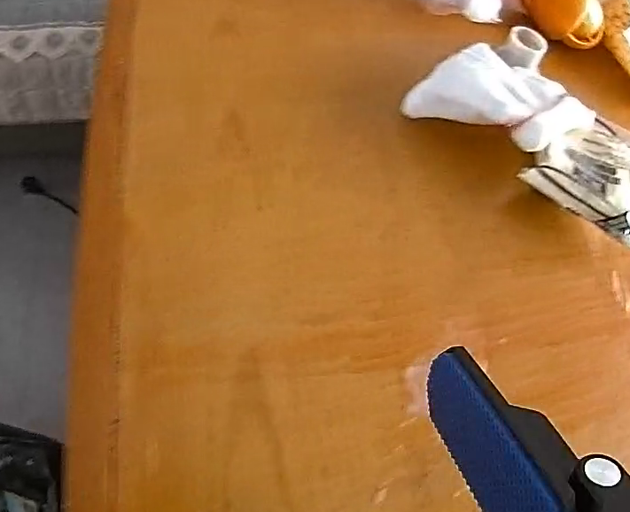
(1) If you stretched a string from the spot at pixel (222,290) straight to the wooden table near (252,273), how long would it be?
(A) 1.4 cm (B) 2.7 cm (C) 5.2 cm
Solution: (A)
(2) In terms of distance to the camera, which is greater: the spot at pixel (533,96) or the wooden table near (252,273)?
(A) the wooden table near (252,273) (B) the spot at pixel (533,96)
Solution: (B)
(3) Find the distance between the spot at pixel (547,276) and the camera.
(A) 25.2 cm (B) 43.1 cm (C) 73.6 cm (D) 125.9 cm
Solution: (A)
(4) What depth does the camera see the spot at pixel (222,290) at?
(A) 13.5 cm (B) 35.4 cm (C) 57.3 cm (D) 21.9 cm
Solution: (D)
